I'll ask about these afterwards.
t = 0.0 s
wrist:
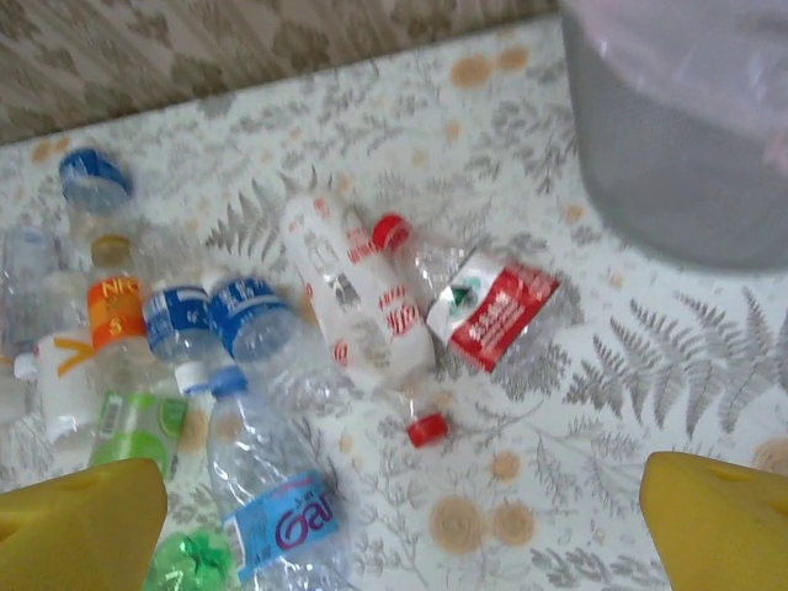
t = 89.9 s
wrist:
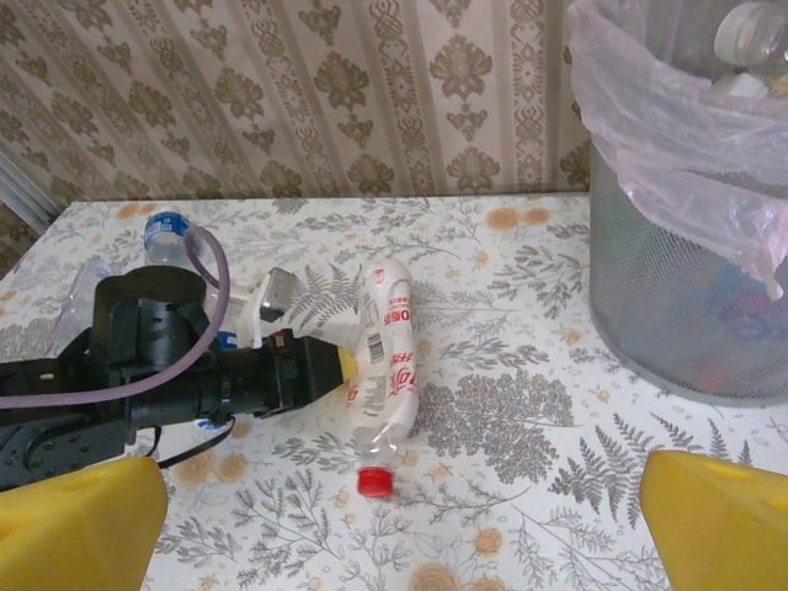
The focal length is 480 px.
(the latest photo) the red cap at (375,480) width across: 2.9 cm.
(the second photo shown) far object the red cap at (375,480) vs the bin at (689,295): The red cap.
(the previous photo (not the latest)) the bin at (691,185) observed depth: 25.8 cm.
